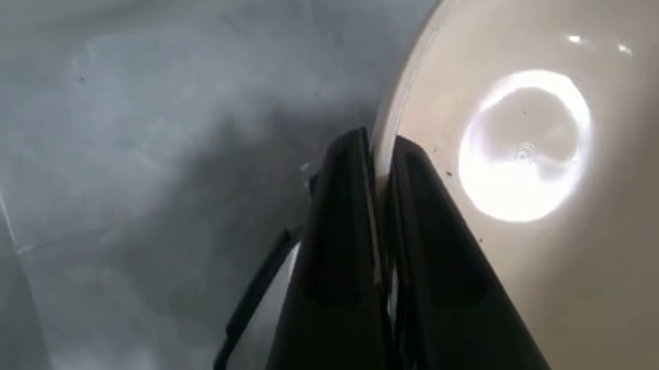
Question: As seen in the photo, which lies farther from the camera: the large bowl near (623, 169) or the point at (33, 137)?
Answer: point at (33, 137)

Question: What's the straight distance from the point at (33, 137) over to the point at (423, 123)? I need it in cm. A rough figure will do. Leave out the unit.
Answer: 64

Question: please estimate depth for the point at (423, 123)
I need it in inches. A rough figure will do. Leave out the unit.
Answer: 6

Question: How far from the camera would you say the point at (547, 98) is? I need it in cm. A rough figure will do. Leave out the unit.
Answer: 17

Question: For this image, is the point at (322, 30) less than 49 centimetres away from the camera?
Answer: Nope

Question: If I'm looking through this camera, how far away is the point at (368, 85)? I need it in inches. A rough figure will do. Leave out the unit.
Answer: 29

